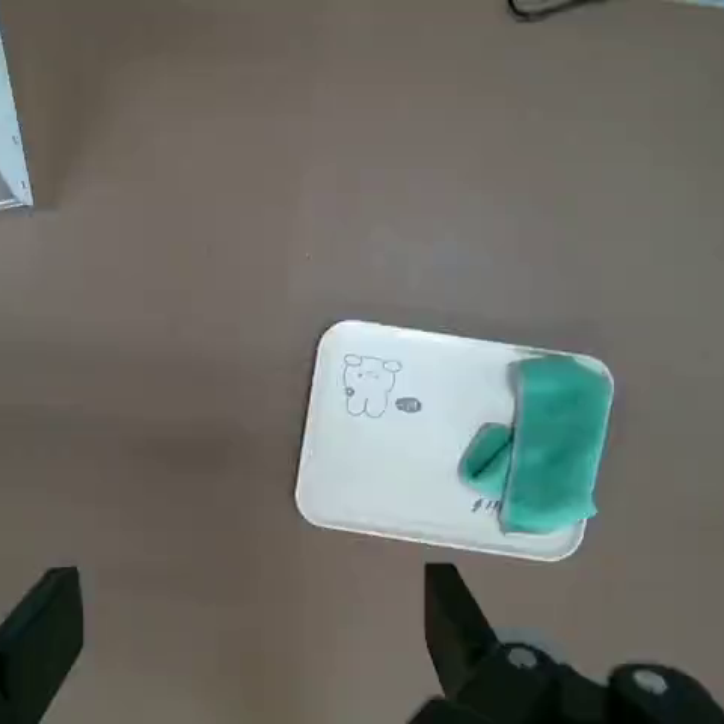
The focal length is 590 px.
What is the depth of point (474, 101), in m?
0.583
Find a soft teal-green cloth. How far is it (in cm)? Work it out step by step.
Pixel: (537, 463)
Edge pixels: (521, 532), (547, 356)
Span in pixels = sqrt((547 - 521)**2 + (532 - 356)**2) = 178 px
Physical span ~ 18.2 cm
Depth = focal length * physical span / span in pixels = 590 * 18.2 / 178 = 60.3 cm
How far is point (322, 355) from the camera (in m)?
0.605
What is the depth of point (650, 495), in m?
0.611
